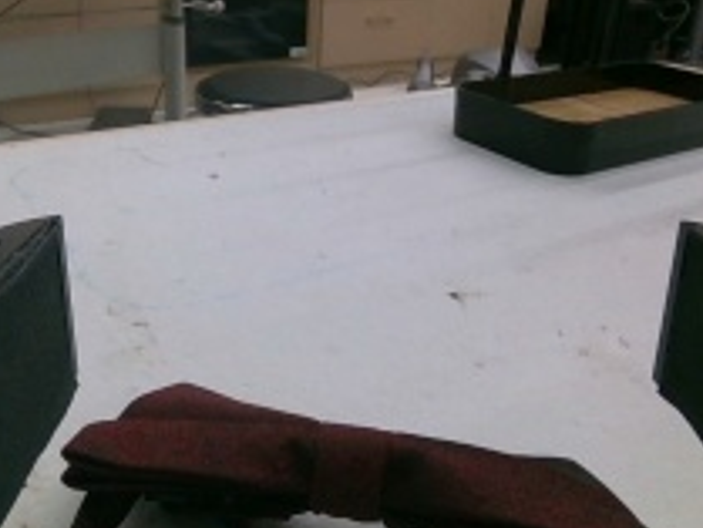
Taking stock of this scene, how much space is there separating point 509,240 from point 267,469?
196 mm

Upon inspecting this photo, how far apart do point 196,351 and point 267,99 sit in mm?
1161

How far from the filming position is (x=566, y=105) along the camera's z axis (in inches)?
19.68

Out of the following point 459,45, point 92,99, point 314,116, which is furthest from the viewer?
point 459,45

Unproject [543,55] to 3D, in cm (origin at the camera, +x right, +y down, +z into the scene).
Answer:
(91.0, -100.0, 351.8)

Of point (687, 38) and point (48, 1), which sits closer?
point (48, 1)

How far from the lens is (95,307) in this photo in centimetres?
25.2

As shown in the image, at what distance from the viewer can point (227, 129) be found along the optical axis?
1.456ft

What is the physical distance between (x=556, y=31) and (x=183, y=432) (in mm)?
3581

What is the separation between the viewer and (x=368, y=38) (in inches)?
121.03

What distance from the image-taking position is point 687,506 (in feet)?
0.629

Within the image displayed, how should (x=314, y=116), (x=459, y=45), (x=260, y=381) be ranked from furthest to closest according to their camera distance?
(x=459, y=45) > (x=314, y=116) > (x=260, y=381)

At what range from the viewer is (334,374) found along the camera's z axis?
22.9 centimetres

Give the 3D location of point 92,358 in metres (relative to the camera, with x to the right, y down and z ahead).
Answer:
(-0.081, 0.029, 0.225)

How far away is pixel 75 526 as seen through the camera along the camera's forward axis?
0.165 metres

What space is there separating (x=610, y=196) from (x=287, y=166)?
16.6 cm

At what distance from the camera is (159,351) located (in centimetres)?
23.2

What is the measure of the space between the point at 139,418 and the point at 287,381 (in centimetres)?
5.9

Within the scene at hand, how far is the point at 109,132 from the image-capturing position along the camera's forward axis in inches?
16.62

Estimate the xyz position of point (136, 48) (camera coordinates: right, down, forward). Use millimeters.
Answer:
(-599, -599, 1960)

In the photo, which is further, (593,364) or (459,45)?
(459,45)

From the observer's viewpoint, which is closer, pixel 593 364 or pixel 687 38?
pixel 593 364

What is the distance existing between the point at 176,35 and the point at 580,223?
5.964 feet
